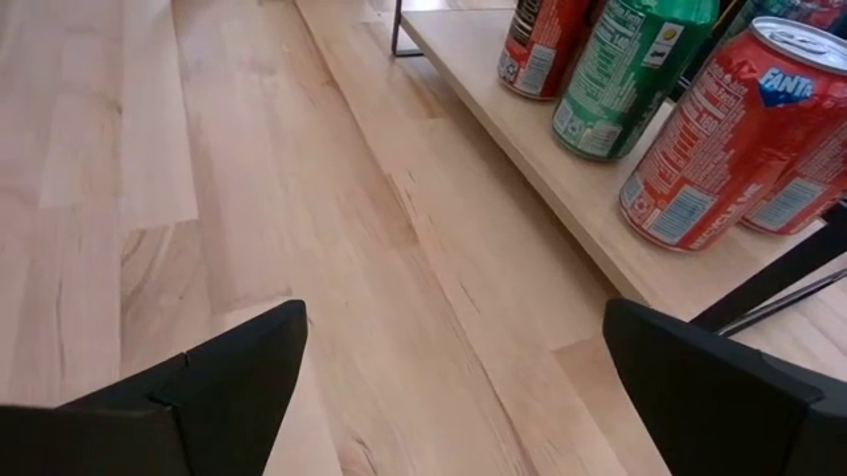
How far do I need to slide sideways to line up with the green aluminium drink can at <651, 32>? Use a full sentence. Relative to the jaws, the side-to-side position of the green aluminium drink can at <651, 32> is 12.2cm right.
What about the canned beverage at <810, 187>, within 67cm of the jaw tips? Answer yes or no. yes
Vertically, in the tool's frame, how far is it from the tool tip's line to the green aluminium drink can at <651, 32>? Use a full sentence. Aligning the fingers with the green aluminium drink can at <651, 32>, as seen in the wrist camera, takes a vertical move of 8.3cm up.
What's the remaining forward stroke to the green aluminium drink can at <651, 32>? Use a full sentence. Moving straight along its axis, the tool tip reaches the level of the green aluminium drink can at <651, 32> after 17.7cm.
